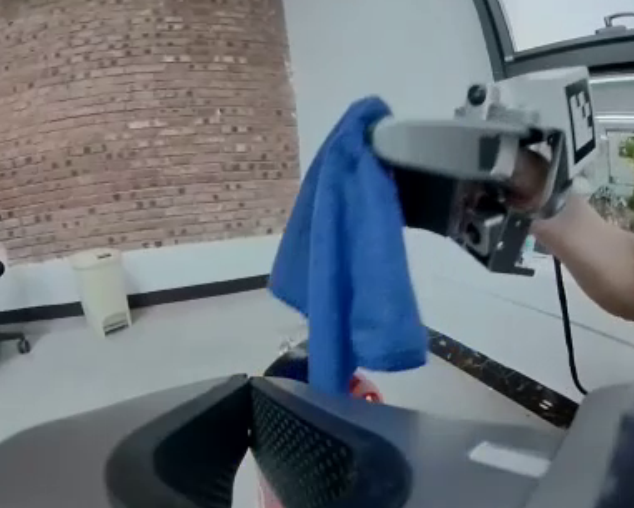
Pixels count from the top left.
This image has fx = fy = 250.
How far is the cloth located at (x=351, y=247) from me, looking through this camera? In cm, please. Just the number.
14.6
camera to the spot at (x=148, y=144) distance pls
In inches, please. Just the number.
44.8
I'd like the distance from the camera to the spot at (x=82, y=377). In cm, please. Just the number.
59.7
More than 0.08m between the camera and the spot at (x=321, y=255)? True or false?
true
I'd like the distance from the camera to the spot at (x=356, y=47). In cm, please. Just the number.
107.8
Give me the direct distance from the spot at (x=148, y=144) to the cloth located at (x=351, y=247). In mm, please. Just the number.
1505
